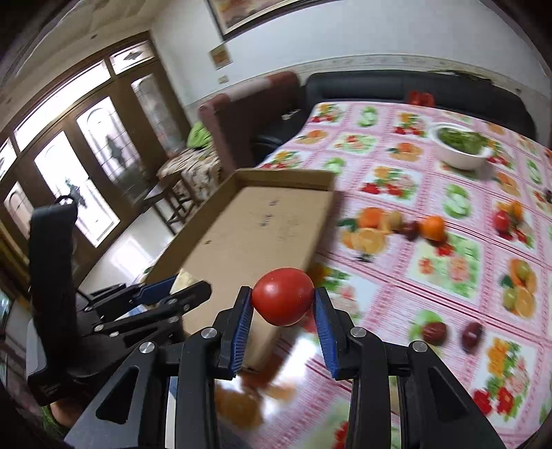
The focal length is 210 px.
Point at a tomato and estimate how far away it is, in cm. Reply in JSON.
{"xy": [282, 295], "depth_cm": 10.5}
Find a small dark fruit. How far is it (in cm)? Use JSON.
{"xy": [434, 332], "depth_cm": 14.4}
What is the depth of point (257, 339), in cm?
20.0
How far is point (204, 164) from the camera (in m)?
1.72
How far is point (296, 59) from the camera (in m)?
1.42
